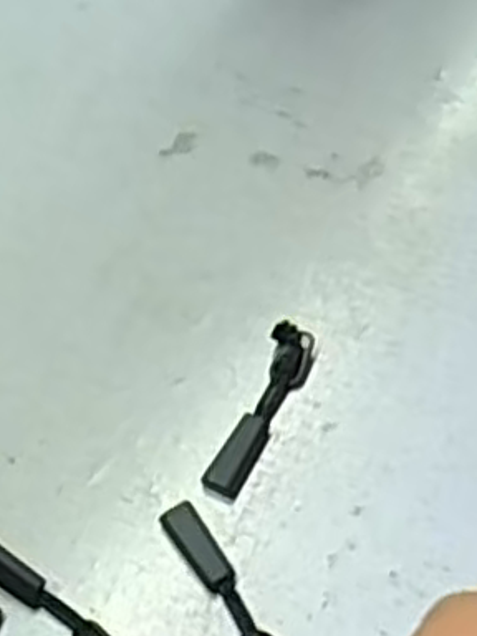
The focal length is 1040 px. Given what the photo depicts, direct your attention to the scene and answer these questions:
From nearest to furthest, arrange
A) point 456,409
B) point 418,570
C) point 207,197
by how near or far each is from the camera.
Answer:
1. point 418,570
2. point 456,409
3. point 207,197

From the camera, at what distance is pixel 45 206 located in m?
0.346

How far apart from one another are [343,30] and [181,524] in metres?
0.209

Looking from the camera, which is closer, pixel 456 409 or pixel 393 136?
pixel 456 409

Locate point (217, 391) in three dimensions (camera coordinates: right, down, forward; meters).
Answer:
(-0.006, 0.021, 0.298)

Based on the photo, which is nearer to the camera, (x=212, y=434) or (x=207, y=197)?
(x=212, y=434)

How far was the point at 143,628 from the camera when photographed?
25.9 centimetres

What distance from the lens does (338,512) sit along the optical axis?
27.5cm

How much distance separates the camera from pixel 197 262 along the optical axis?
328 millimetres

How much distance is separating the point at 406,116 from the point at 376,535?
0.158 metres

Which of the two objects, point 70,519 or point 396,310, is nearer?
point 70,519

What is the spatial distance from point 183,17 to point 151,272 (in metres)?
0.130

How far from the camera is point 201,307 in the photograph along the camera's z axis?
1.038 feet

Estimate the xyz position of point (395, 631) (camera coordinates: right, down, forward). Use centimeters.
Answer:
(3.7, 7.5, 25.7)

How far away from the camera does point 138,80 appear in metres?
0.384

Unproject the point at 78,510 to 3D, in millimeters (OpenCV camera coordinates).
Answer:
(-42, 51, 278)

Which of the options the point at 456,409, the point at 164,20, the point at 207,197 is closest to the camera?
the point at 456,409

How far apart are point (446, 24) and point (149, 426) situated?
0.658ft

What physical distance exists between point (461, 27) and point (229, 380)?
177 mm

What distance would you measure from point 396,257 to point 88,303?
0.317 feet

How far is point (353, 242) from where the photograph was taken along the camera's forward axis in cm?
32.9

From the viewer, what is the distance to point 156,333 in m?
0.312

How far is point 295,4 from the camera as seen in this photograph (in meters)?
0.403
